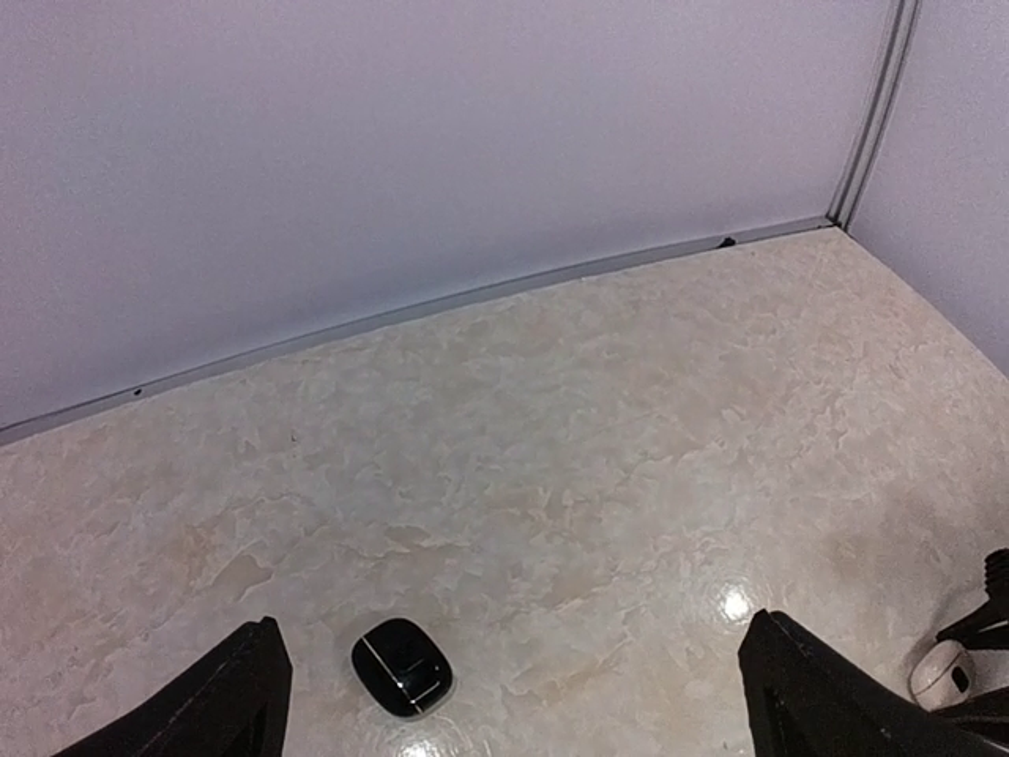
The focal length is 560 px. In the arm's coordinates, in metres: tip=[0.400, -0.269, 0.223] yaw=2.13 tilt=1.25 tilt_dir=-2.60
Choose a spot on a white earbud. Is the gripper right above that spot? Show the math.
White earbud: pixel (943, 677)
Where the gripper would land: below the image
Error right in the image ≈ 0.292 m
Error up in the image ≈ 0.006 m
Image right, in the arm's axes = (cos(yaw), sin(yaw)) = (cos(2.13), sin(2.13)) = (-0.531, 0.848)
Image up, in the arm's axes = (-sin(yaw), cos(yaw)) = (-0.848, -0.531)
Move = error right × image right + error up × image up = 0.292 × (-0.531, 0.848) + 0.006 × (-0.848, -0.531) = (-0.160, 0.244) m
Target = tip + move = (0.400, -0.269) + (-0.160, 0.244) = (0.240, -0.025) m
Distance to move = √((-0.160)² + 0.244²) = 0.292 m
Lined up (within 0.02 m)? 0.292 ≥ 0.02, so no
